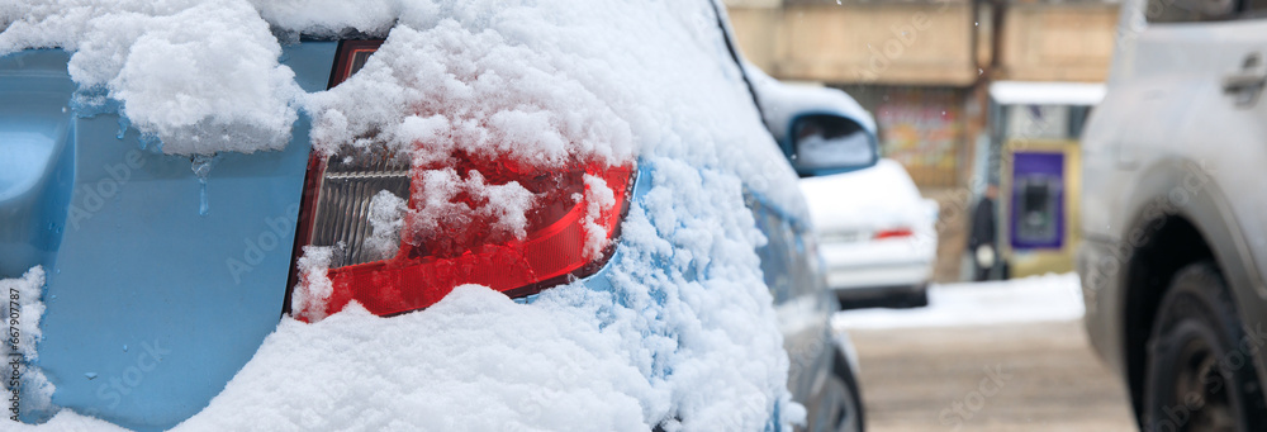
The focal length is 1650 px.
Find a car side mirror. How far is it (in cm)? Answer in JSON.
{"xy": [816, 126], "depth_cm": 258.2}
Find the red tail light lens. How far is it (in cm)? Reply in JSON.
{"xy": [455, 223], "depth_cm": 200.1}
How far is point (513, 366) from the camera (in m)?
1.97
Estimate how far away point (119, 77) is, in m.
1.99
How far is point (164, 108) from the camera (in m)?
1.98
